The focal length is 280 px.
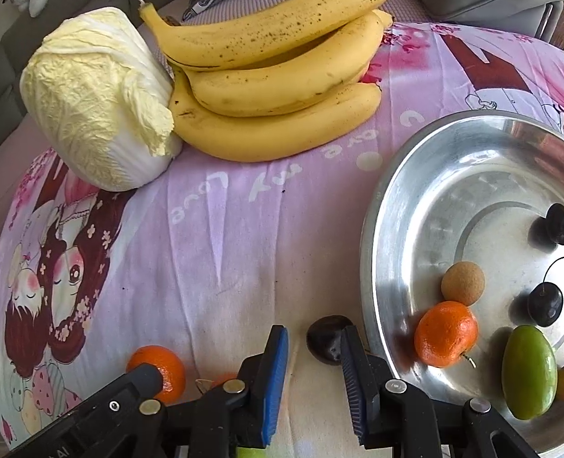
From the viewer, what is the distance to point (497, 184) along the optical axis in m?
0.16

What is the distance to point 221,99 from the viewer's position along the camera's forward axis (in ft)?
0.58

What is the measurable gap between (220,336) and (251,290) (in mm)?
37

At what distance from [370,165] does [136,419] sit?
0.19m

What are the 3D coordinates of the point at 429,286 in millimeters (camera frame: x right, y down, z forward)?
(88, 33, 149)

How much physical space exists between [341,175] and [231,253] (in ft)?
0.31

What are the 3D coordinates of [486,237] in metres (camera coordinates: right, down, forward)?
(0.135, 0.002, 0.150)

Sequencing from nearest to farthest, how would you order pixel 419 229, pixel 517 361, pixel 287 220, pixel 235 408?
pixel 235 408 < pixel 517 361 < pixel 419 229 < pixel 287 220

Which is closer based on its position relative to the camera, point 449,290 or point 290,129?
point 449,290

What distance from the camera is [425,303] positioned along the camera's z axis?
145 mm

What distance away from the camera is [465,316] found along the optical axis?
111 millimetres

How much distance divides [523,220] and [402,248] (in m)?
0.10

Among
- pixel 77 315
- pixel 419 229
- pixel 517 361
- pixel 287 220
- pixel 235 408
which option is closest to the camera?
pixel 235 408

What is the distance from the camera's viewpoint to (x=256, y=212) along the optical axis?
0.20m

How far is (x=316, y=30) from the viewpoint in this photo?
6.28 inches

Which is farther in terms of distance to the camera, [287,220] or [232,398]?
[287,220]

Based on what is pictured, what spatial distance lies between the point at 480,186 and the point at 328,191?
0.366ft

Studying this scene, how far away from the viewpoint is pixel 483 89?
7.63 inches

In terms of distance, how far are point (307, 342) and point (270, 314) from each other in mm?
33

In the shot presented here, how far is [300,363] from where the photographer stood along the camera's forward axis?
15.2cm

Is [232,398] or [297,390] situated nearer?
[232,398]

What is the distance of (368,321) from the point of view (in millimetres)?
125

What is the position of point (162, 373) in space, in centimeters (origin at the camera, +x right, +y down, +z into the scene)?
(-7.4, 8.3, 14.0)
